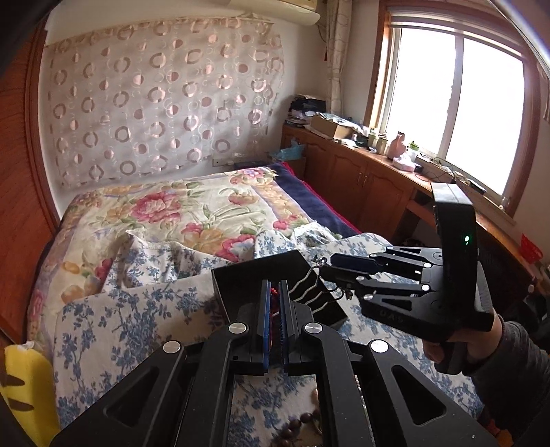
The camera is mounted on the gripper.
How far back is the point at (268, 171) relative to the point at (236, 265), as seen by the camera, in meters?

1.14

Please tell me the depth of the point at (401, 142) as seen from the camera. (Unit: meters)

1.27

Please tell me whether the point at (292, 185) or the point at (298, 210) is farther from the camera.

point at (292, 185)

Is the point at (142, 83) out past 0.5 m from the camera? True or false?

true

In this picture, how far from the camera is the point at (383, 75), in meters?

1.33

